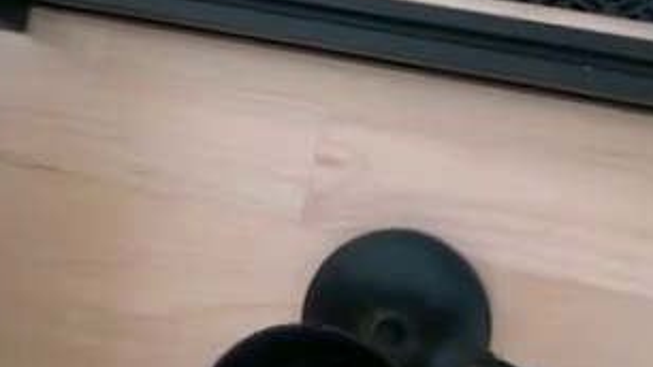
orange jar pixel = not in the image
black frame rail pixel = <496, 22>
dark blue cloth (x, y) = no dark blue cloth visible
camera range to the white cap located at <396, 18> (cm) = not found
